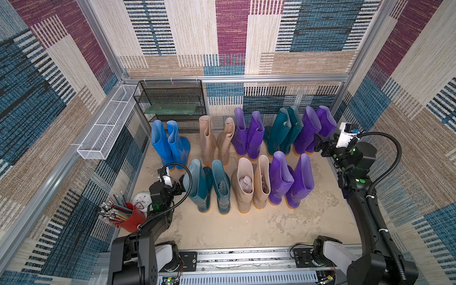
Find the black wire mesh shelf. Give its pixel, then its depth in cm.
(183, 102), 109.6 cm
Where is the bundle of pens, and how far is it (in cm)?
(113, 210), 69.5 cm
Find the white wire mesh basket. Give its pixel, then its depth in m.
(100, 139), 0.730 m
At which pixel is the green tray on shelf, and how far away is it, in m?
(156, 108), 0.997 m
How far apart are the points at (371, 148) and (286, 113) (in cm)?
45.2
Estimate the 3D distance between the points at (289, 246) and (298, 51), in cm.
90.1
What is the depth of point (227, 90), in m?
1.038
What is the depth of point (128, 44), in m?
0.828
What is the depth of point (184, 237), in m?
0.816
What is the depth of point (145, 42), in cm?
82.1
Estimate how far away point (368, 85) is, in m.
0.851
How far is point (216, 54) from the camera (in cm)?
87.5
